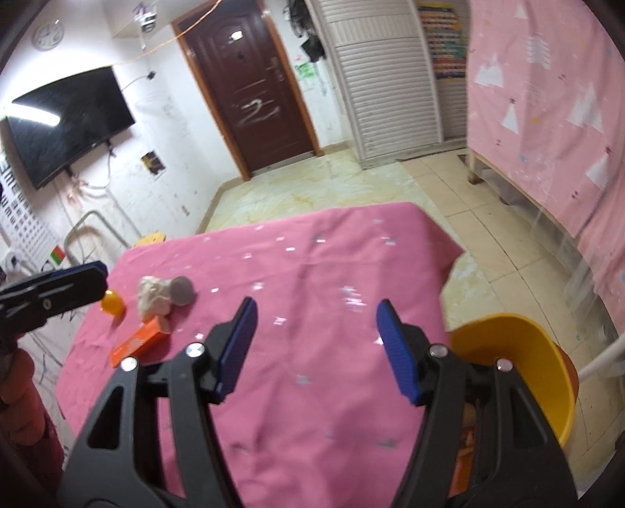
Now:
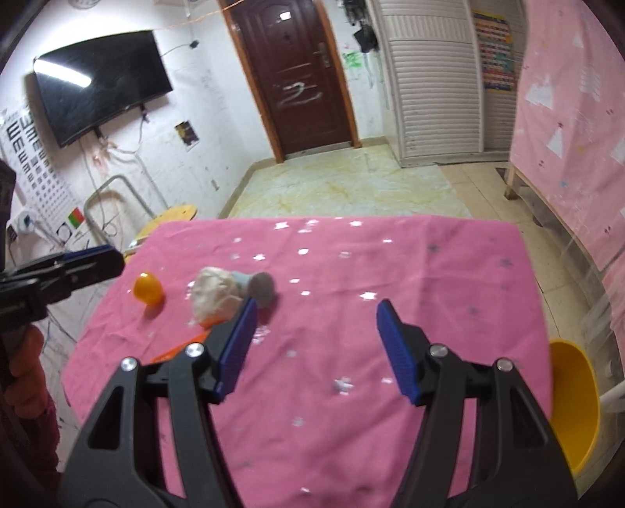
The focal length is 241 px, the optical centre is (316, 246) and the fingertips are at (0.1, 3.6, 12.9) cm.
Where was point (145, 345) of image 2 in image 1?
[110, 348]
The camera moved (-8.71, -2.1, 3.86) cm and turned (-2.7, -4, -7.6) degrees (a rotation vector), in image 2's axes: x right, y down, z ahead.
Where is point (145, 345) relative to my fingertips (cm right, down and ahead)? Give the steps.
In image 1: (110, 348)
Lens distortion: too large to triangulate
Estimated depth ≈ 20.5 cm
Right of the camera ≈ -19.5 cm
Down from the camera ≈ 11.2 cm
From the fingertips = (right, down, depth) - fingertips = (-19.5, 11.2, 20.5) - (0.1, 3.6, 12.9) = (-19.6, 7.6, 7.6) cm
Would closing now pinch that exact spot? no
